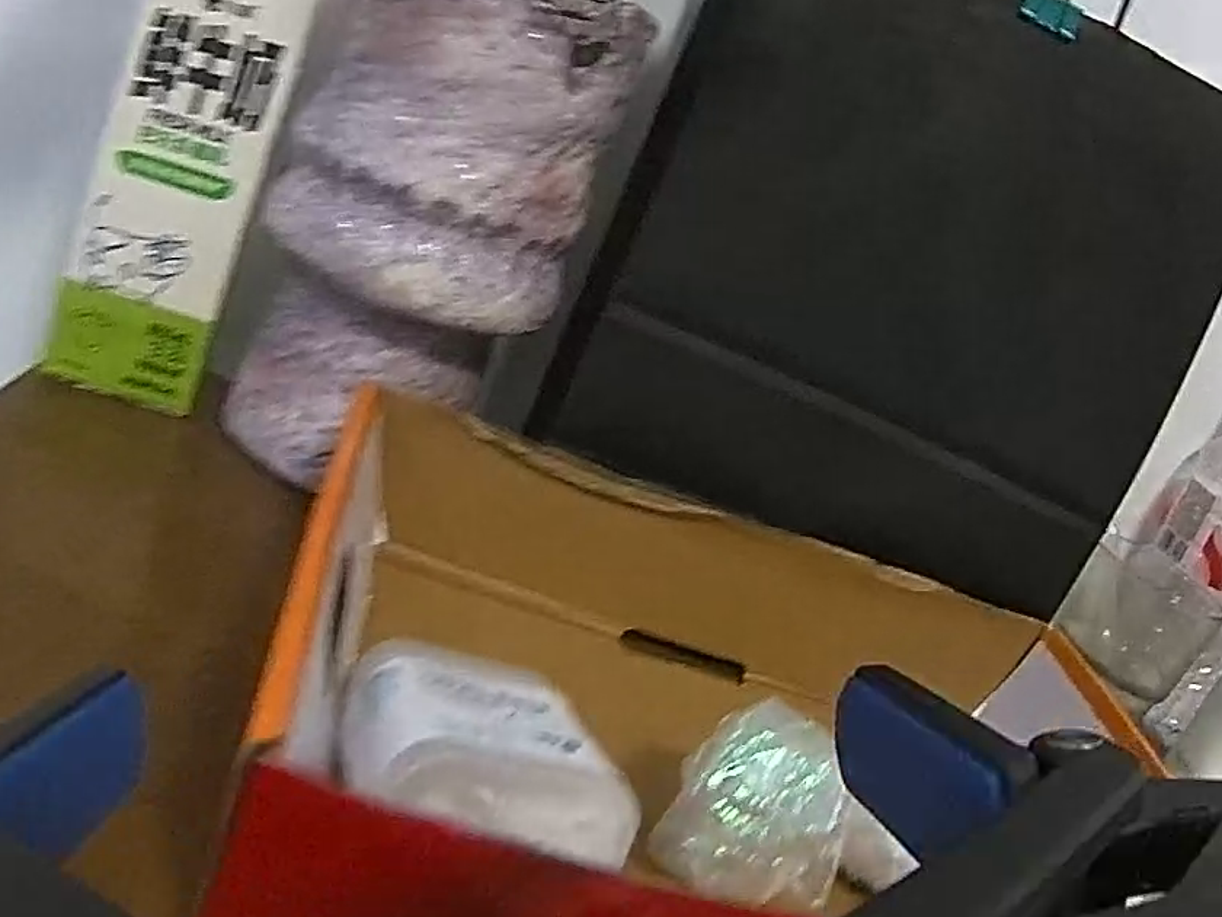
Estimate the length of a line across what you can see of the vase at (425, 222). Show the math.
True size ~ 12.6 cm
Endpoints: (280, 171), (563, 271)
Size in the image = sqrt((563 - 280)**2 + (271 - 171)**2) = 300 px
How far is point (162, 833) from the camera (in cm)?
26.4
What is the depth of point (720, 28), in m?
0.41
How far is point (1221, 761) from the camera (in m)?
0.45
